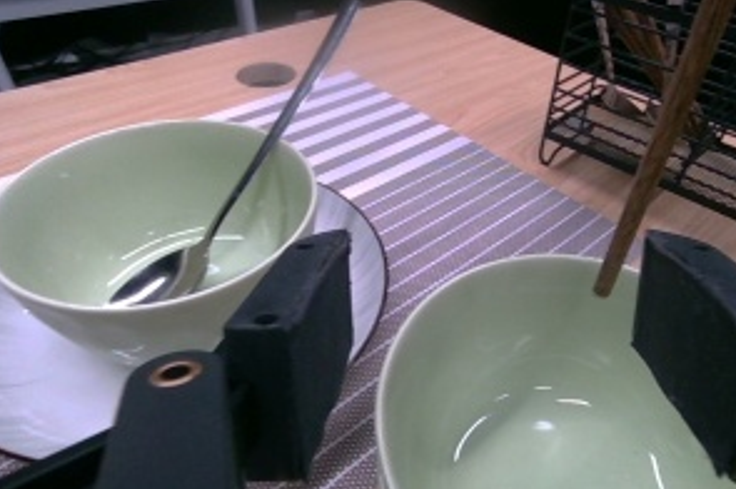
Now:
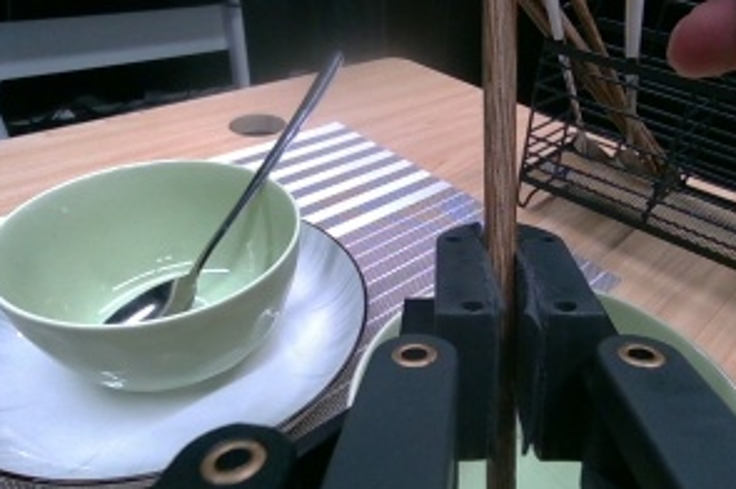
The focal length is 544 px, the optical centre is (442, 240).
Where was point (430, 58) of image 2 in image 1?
out of view
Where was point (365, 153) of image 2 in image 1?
[380, 105]
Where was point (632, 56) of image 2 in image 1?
[676, 2]
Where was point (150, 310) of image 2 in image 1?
[162, 282]
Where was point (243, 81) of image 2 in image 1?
[249, 23]
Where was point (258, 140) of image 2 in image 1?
[268, 92]
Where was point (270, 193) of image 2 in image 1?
[283, 155]
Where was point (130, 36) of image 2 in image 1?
out of view
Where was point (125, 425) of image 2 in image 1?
hidden
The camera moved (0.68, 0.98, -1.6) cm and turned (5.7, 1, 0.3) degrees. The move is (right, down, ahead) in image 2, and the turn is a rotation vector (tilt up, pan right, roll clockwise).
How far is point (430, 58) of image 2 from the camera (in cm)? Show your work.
Same point in image 1: out of view, so can't triangulate
Estimated depth ≈ 151.3 cm
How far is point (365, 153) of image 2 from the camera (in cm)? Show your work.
Same point in image 1: (380, 105)
Lens distortion: small
With the camera's turn undone = (380, 105) rotated by (-5.7, -1, -0.3) degrees = (371, 161)
Shift in y = 161 - 153 = 8 px, too small to triangulate
Estimated depth ≈ 46.1 cm
